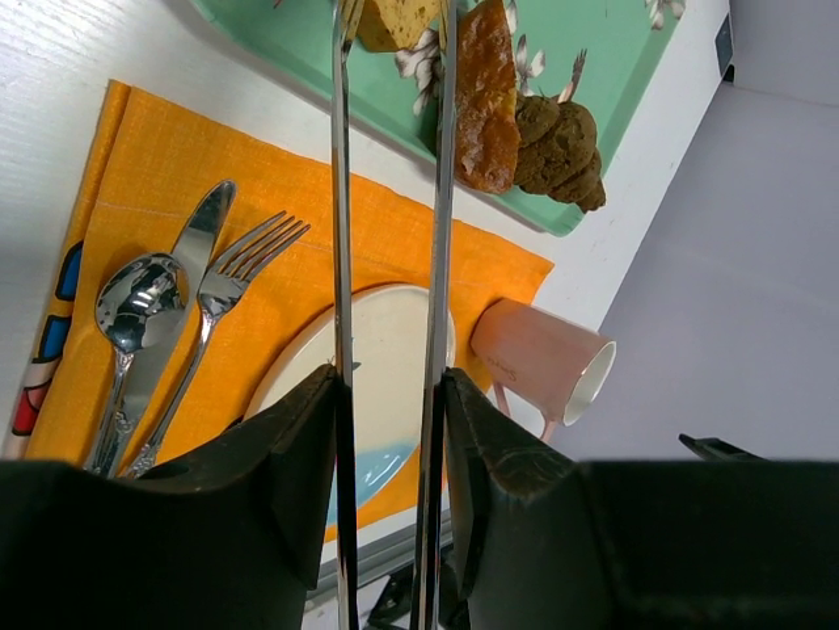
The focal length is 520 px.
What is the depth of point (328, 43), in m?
0.24
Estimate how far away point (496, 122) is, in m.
0.28
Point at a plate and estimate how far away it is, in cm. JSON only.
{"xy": [388, 314], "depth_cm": 35.8}
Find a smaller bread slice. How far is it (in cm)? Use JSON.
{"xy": [391, 25], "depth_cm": 23.3}
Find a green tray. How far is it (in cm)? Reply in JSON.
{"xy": [622, 36], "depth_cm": 44.4}
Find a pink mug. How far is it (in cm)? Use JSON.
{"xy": [548, 360], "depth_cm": 42.5}
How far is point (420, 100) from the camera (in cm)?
30.1
